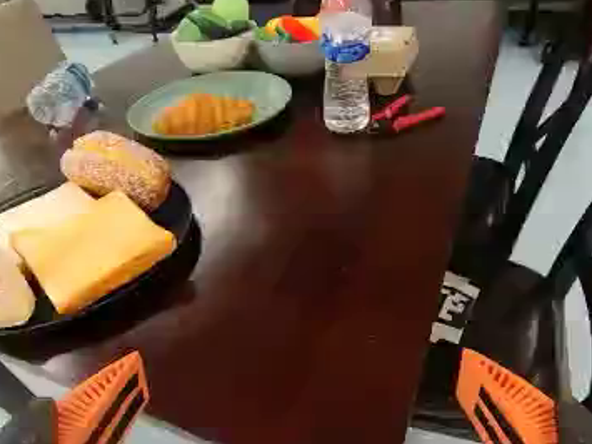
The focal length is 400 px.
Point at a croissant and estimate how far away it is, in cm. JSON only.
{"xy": [202, 112], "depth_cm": 55.0}
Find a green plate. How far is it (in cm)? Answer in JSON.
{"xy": [269, 90], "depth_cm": 65.4}
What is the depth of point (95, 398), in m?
0.14
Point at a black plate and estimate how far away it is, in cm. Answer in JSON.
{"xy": [172, 216], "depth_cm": 42.5}
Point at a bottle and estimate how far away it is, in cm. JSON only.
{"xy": [346, 4], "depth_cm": 43.9}
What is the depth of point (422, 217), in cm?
39.4
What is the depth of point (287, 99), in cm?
60.1
